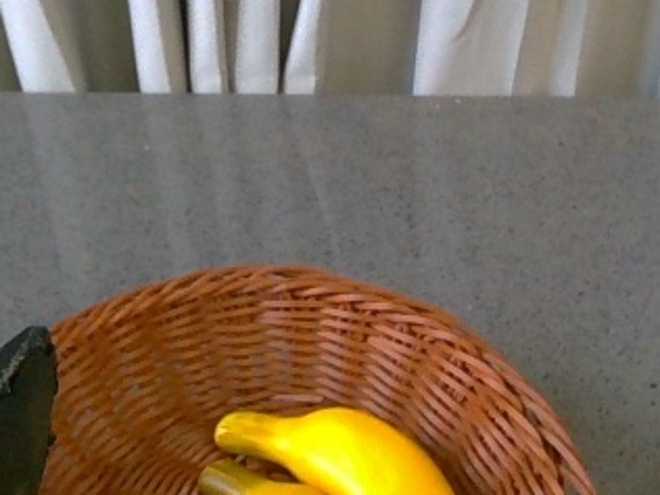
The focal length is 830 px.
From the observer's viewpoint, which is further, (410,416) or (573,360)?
(573,360)

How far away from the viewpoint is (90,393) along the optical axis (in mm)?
352

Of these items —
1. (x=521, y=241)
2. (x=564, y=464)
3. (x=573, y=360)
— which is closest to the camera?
(x=564, y=464)

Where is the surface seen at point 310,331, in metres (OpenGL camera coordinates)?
(-0.009, -0.036, -0.370)

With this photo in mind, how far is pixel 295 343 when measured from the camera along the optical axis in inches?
14.68

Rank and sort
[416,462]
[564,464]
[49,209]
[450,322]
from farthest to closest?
[49,209] > [450,322] > [416,462] > [564,464]

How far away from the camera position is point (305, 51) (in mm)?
607

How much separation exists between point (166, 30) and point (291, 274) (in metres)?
0.316

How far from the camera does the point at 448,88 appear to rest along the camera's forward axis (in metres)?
0.622

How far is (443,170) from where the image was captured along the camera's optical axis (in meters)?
0.555

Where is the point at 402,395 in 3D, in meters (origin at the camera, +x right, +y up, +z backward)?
(0.030, -0.062, -0.358)

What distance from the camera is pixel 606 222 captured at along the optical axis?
505mm

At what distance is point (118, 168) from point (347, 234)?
17.4 centimetres

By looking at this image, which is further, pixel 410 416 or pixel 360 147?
pixel 360 147

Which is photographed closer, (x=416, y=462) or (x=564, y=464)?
(x=564, y=464)

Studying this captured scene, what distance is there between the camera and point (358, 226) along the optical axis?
0.507m

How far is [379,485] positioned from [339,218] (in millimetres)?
235

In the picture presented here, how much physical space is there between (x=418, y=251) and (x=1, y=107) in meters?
0.358

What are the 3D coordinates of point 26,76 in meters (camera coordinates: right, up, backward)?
(-0.241, 0.136, -0.649)

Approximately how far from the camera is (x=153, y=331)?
0.362 meters

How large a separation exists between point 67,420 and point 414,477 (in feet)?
0.468

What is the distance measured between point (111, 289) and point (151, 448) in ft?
0.423

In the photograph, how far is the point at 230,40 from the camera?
0.616m
